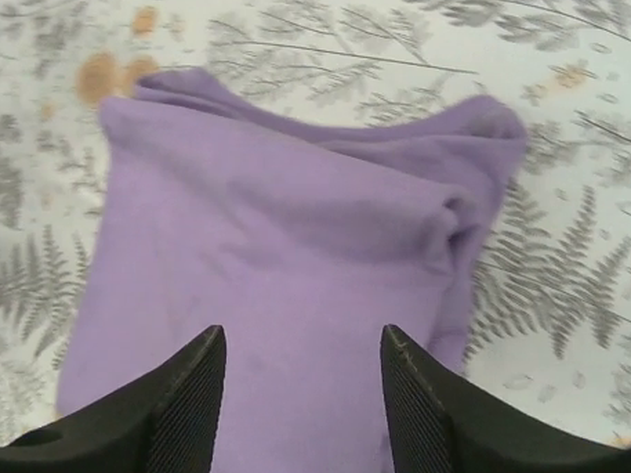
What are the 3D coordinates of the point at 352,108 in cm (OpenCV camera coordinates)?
(2.0, -6.9, 29.8)

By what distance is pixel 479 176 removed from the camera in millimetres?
251

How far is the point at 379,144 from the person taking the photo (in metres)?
0.268

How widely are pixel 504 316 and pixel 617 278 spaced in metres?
0.051

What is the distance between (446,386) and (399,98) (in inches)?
8.43

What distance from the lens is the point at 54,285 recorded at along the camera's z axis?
387mm

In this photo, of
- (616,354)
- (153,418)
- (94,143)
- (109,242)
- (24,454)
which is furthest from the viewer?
(94,143)

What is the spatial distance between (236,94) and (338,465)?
0.218m

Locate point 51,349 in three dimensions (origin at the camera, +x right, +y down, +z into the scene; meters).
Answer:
(-0.192, 0.082, 0.386)

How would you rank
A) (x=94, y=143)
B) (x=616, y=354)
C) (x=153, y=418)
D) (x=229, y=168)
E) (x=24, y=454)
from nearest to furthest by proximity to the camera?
(x=24, y=454)
(x=153, y=418)
(x=616, y=354)
(x=229, y=168)
(x=94, y=143)

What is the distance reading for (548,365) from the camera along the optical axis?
246 mm

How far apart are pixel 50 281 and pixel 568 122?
0.349m

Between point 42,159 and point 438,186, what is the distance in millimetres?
311

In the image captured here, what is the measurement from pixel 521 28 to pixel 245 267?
0.179 metres

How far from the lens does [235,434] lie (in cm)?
27.6

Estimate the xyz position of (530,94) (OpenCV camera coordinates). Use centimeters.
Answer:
(10.1, -6.6, 26.0)

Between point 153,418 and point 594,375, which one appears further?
point 594,375

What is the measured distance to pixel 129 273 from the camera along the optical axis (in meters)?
0.340

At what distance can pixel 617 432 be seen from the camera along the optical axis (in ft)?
0.761

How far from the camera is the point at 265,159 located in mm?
272

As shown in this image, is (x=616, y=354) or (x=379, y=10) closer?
(x=616, y=354)

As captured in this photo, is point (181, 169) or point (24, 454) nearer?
point (24, 454)

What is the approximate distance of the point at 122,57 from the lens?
1.228ft
